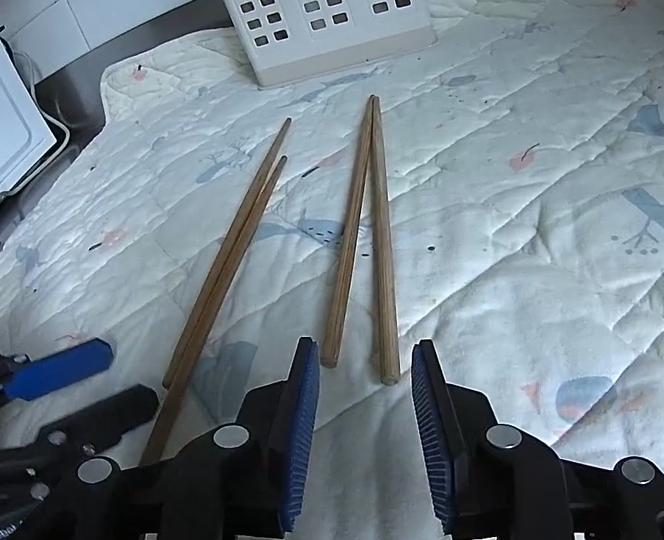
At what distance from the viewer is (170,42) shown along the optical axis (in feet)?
1.710

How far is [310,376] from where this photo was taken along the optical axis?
4.24 inches

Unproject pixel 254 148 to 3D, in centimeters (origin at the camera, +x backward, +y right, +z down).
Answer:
(-34.6, -6.2, -9.5)

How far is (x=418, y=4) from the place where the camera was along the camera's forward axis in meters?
0.370

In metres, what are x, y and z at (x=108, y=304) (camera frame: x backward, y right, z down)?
(-0.263, -0.142, 0.023)

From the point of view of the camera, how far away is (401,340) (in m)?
0.176

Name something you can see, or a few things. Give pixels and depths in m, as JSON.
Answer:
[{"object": "quilted white cloth", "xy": [620, 196], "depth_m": 0.183}]

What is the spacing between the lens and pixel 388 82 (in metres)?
0.358

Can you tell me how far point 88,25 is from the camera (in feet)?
1.813

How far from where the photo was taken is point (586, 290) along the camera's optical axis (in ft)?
0.521

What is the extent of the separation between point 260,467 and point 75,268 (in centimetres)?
30.4

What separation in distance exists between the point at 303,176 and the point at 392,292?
12.9 cm

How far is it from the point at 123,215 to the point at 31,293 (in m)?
0.104

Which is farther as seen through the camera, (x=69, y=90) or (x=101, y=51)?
(x=69, y=90)

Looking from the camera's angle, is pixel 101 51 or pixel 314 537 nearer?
pixel 314 537

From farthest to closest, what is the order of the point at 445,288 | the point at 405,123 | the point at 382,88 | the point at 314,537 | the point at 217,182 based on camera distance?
1. the point at 382,88
2. the point at 217,182
3. the point at 405,123
4. the point at 445,288
5. the point at 314,537

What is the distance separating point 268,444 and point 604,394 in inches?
4.48

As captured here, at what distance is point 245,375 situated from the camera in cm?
18.9
